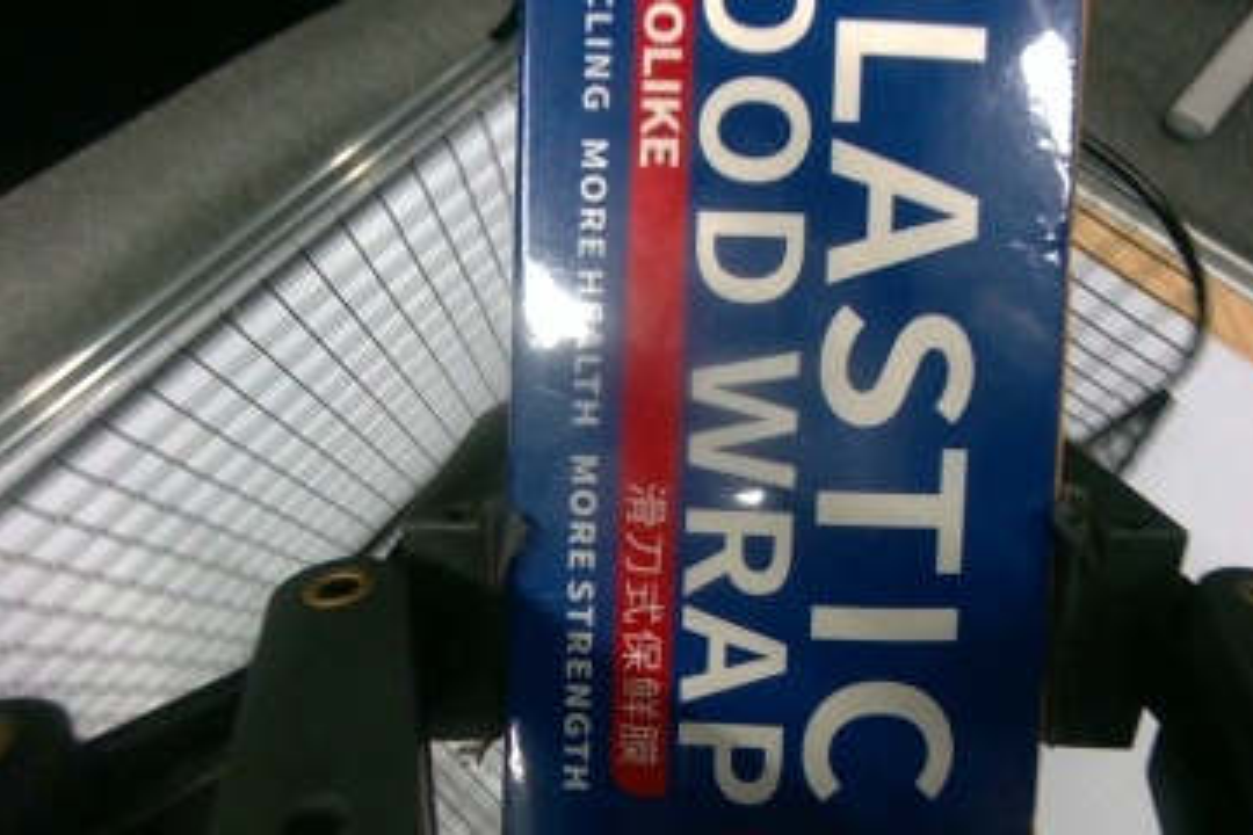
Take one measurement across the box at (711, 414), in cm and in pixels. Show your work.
Actual size ≈ 4.6 cm
Edge pixels: (512, 409), (1055, 424)
Size in the image = √((1055 − 512)² + (424 − 409)²) = 543 px
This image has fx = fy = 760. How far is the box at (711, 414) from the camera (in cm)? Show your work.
Depth = focal length × actual size ÷ size in the image = 760 × 4.6 ÷ 543 = 6.4 cm
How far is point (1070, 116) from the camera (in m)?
0.060
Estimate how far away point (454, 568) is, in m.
0.062
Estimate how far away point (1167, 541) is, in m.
0.061
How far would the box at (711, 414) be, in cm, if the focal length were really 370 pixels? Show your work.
Depth = focal length × actual size ÷ size in the image = 370 × 4.6 ÷ 543 = 3.1 cm
